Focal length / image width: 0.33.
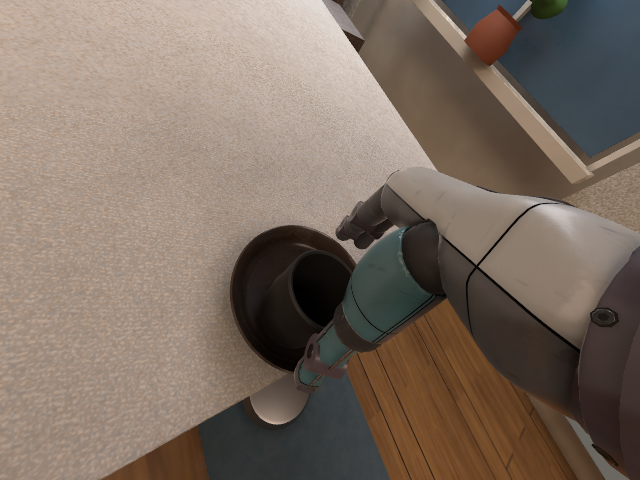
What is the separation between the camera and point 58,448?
15.0 cm

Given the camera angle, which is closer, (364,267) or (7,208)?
(364,267)

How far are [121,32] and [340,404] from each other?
125.8 cm

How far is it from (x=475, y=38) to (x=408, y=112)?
939 millimetres

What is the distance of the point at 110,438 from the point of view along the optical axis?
0.162 meters

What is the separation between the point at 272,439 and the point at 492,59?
77.60 inches

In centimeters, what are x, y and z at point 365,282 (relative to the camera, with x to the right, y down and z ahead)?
(2.1, 1.9, 10.5)

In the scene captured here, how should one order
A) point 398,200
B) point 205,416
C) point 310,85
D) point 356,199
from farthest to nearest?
1. point 310,85
2. point 356,199
3. point 205,416
4. point 398,200

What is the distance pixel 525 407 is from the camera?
154.4cm

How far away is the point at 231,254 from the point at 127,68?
0.300 metres

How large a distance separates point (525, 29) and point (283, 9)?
138.7cm

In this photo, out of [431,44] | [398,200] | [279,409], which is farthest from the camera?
[431,44]

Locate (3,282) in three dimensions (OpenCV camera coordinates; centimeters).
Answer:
(-23.4, 3.1, 17.2)

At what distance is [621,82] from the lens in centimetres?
102.0

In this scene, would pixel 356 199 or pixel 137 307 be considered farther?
pixel 356 199

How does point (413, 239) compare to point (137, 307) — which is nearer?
point (413, 239)

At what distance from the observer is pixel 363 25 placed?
2231 millimetres

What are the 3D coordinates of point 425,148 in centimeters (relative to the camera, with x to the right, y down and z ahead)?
(91.4, -79.3, 201.4)

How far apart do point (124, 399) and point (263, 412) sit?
0.791 metres

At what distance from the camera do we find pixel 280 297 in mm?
193

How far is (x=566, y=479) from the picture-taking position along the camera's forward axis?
1.418 metres

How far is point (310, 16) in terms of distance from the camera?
754 mm

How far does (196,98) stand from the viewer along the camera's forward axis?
0.349 metres
